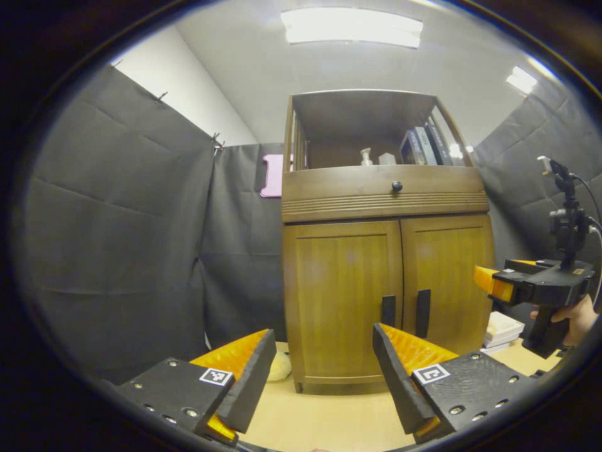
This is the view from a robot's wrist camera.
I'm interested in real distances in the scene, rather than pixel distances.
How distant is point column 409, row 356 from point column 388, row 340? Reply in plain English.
The estimated distance from point column 409, row 356 to point column 388, row 340 is 2.3 cm.
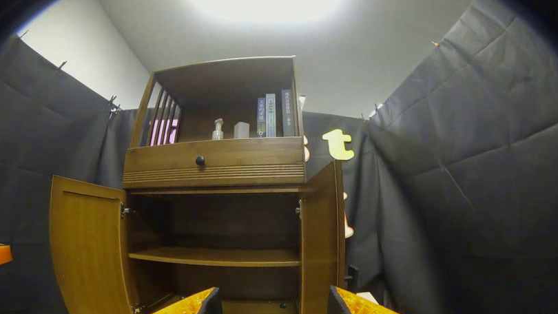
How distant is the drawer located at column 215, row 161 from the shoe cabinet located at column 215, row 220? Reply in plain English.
The estimated distance from the drawer located at column 215, row 161 to the shoe cabinet located at column 215, row 220 is 38.7 cm.
